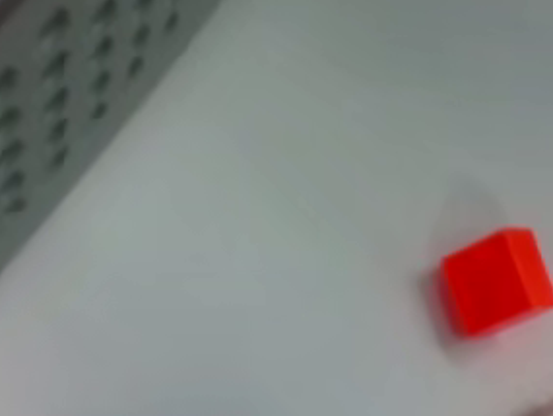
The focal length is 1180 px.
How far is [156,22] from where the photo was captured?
7.12 inches

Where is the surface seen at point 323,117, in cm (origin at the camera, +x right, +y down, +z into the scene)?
(0.9, -1.8, 23.0)

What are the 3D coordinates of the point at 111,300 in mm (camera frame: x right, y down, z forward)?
(-29, 17, 210)

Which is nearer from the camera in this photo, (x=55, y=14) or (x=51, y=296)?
(x=55, y=14)

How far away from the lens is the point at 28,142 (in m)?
0.16

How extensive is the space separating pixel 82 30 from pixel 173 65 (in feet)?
0.25

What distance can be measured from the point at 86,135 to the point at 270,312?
0.05 m

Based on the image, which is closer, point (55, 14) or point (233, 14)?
point (55, 14)

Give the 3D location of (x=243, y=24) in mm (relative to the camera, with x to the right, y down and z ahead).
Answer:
(-7, -36, 233)

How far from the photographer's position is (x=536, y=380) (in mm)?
220

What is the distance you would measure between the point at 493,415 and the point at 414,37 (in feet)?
0.25

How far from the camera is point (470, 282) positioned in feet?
0.72

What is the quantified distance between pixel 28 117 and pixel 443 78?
108 millimetres

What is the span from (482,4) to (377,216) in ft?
0.17

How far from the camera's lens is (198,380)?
20.8 centimetres

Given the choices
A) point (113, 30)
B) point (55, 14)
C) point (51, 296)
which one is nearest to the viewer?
point (55, 14)

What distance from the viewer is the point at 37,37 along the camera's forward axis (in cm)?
13.9

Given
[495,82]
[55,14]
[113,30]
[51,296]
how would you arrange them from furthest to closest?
[495,82], [51,296], [113,30], [55,14]

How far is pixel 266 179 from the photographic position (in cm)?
22.4

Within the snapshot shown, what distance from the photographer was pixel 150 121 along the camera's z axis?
0.731 ft

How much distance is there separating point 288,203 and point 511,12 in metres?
0.07

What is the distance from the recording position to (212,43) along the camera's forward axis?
230 millimetres

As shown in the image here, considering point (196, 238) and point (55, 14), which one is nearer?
point (55, 14)
